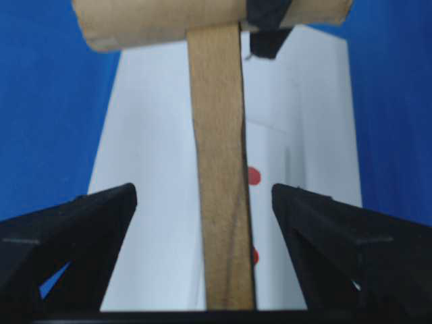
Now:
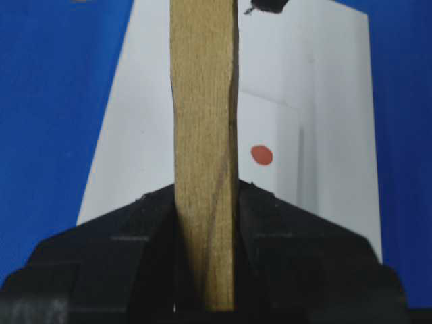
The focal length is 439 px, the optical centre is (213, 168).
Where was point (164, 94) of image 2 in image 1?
[158, 119]
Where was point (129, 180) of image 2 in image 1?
hidden
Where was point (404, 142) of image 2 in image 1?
[385, 160]
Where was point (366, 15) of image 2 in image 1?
[345, 42]
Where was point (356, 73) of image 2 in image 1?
[338, 97]
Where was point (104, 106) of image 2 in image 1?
[102, 132]
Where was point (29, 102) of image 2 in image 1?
[31, 129]
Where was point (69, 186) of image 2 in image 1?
hidden
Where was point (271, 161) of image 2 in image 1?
[259, 181]
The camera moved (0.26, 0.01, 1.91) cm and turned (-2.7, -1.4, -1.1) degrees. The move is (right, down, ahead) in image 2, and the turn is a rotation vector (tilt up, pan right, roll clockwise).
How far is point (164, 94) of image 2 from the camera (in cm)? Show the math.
Match in image 1: (158, 119)
Lens distortion: small
Corrected for the turn = (158, 119) rotated by (2.7, 1.4, 1.1) degrees = (170, 97)
Parallax in x = 170 - 164 = 6 px, too small to triangulate
Depth by eye: about 32.9 cm
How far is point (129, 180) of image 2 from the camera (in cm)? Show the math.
Match in image 1: hidden, so can't triangulate
Depth by eye: about 29.8 cm
